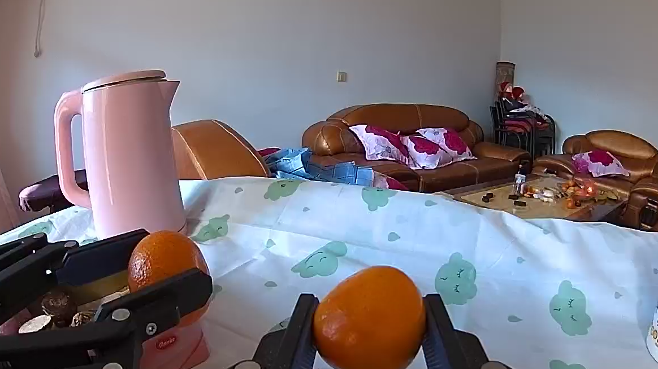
Rebuilding this photo as paper cutout layers, should the small orange at [370, 320] be placed behind the pink kettle?
no
If the rule is 'grab the small orange at [370, 320] unless it is closer to the camera than the pink kettle', should the small orange at [370, 320] be grabbed?
no
To get the pink kettle more centred, should the arm rotate the camera a bit right?
no
If the pink kettle started tipping sideways toward the small orange at [370, 320], which side of the pink kettle, right or left as the camera sees it, would need a brace?
right
